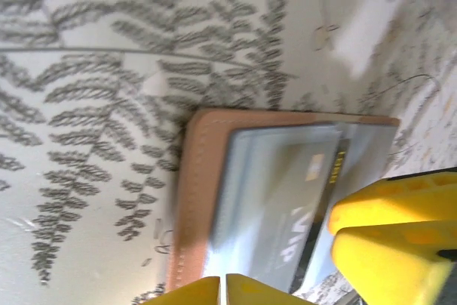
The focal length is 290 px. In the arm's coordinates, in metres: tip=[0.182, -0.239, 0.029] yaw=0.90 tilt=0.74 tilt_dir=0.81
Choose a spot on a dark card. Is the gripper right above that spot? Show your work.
Dark card: pixel (306, 204)
Spot straight below the gripper: (202, 270)
Gap right in the picture ~ 0.057 m
Gap up in the picture ~ 0.003 m
Picture right, in the arm's axes = (cos(yaw), sin(yaw)) = (cos(0.90), sin(0.90)) = (0.622, 0.783)
Picture up, in the arm's axes = (-sin(yaw), cos(yaw)) = (-0.783, 0.622)
Move = gap right * picture right + gap up * picture up = 0.057 * (0.622, 0.783) + 0.003 * (-0.783, 0.622) = (0.033, 0.046) m
Goal = tip + move = (0.182, -0.239) + (0.033, 0.046) = (0.215, -0.193) m
Length of the move = sqrt(0.033**2 + 0.046**2) = 0.057 m
Lined up (within 0.02 m)? 0.057 >= 0.02, so no
